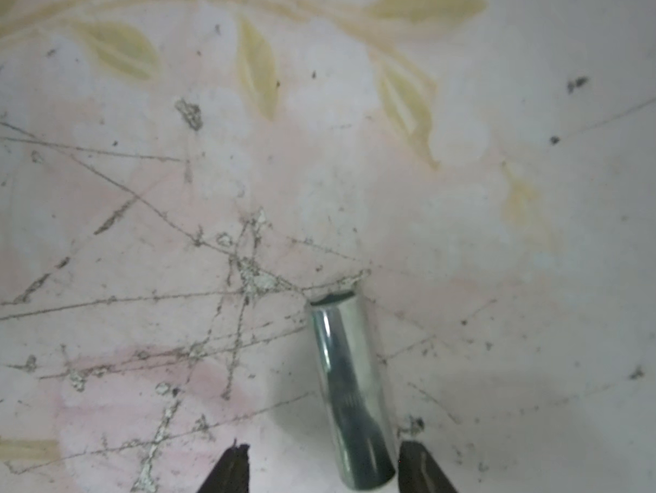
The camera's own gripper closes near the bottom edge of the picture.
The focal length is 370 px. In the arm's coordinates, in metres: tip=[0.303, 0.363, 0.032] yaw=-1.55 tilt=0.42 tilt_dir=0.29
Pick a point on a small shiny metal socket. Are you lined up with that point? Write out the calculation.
Small shiny metal socket: at (348, 389)
Going straight down, the gripper lands at: (326, 443)
Offset right in the picture ≈ 0.006 m
Offset up in the picture ≈ 0.017 m
Picture right, in the arm's axes = (cos(yaw), sin(yaw)) = (cos(-1.55), sin(-1.55)) = (0.021, -1.000)
Picture up, in the arm's axes = (-sin(yaw), cos(yaw)) = (1.000, 0.021)
Move = offset right * picture right + offset up * picture up = 0.006 * (0.021, -1.000) + 0.017 * (1.000, 0.021) = (0.017, -0.006) m
Goal = tip + move = (0.303, 0.363) + (0.017, -0.006) = (0.320, 0.357) m
Distance to move = sqrt(0.017^2 + (-0.006)^2) = 0.018 m
Lined up (within 0.02 m)? 0.018 < 0.02, so yes
